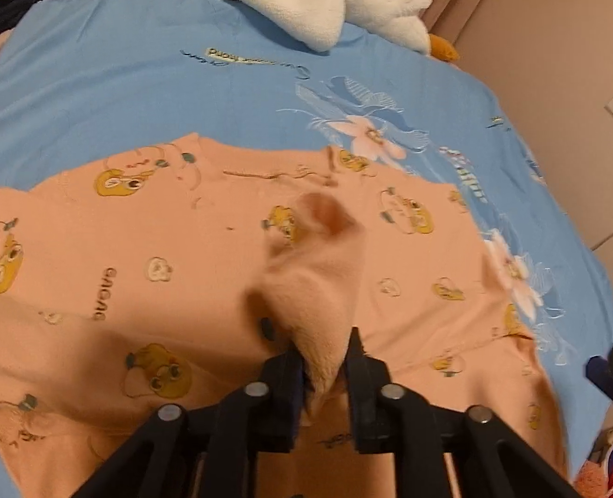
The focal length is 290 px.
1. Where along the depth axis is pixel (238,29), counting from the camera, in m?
0.337 metres.
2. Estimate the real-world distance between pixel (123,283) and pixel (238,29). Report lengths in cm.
42.1 centimetres.
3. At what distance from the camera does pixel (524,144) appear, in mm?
570 millimetres.
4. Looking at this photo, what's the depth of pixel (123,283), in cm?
11.2 centimetres.
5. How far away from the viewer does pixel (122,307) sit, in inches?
4.2 inches.
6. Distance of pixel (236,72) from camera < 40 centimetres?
Yes.
